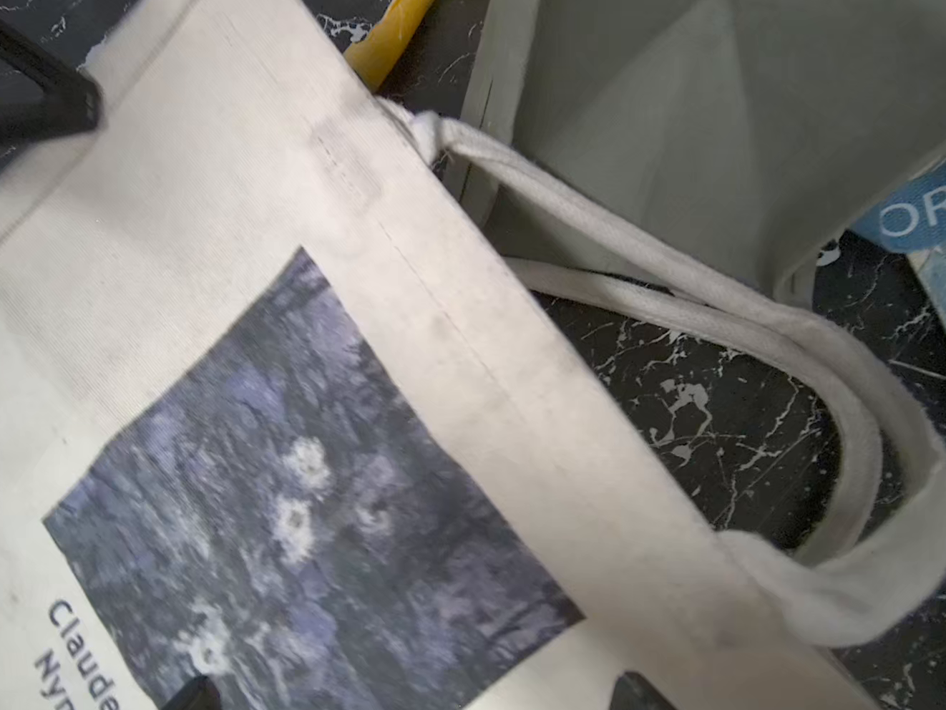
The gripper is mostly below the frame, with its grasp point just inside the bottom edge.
- the canvas bag at x=225, y=434 offset from gripper (L/R): left 7 cm
- required vertical end effector shift to the yellow handle, wrist frame: up 16 cm
- required lateral move for the yellow handle: left
- fingertips to the canvas bag at x=225, y=434 along approach axis: 9 cm
